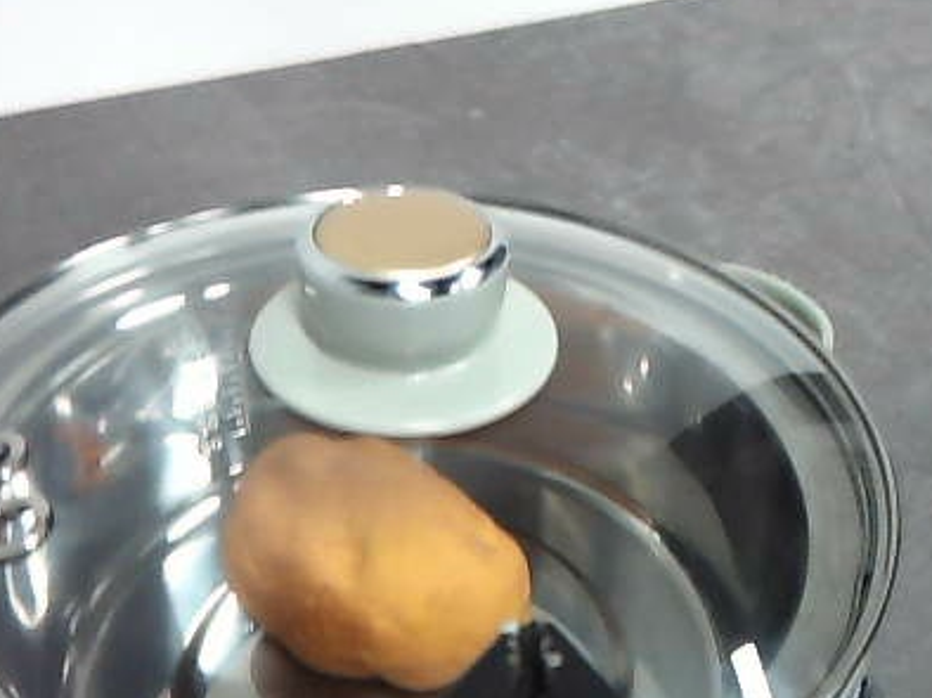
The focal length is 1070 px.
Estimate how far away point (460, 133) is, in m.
0.69
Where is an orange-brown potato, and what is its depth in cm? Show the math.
Position in the image: (377, 559)
Endpoints: (289, 651), (444, 479)
Apparent span = sqrt((444 - 289)^2 + (651 - 479)^2) = 232 px
Real span: about 6.4 cm
Depth = focal length * real span / apparent span = 1070 * 6.4 / 232 = 29.5 cm
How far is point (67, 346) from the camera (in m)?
0.29
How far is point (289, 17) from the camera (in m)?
0.74
